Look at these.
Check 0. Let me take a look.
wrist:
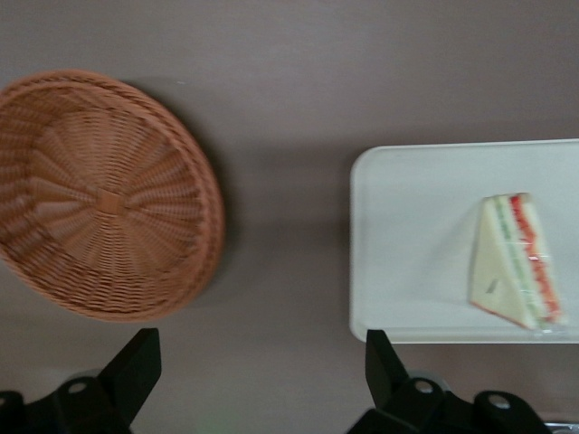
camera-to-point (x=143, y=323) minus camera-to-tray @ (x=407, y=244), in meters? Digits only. 0.074
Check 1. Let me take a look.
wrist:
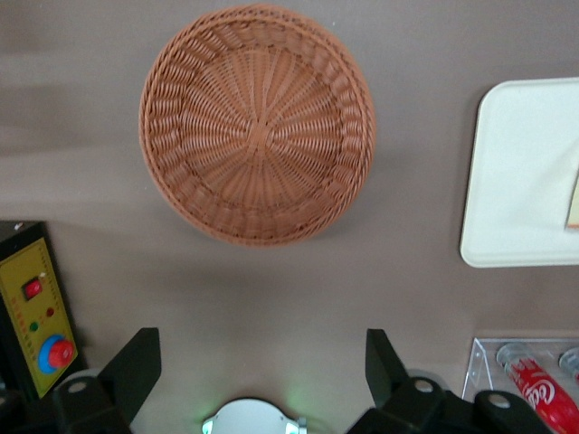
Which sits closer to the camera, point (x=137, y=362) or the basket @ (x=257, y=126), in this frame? point (x=137, y=362)
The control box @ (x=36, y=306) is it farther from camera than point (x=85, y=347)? No.
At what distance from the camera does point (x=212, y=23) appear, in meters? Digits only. 0.390
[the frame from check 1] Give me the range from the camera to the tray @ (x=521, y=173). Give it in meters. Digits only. 0.490
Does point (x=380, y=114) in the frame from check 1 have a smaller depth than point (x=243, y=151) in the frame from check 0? No.
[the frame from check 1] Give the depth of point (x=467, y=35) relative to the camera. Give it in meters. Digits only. 0.432
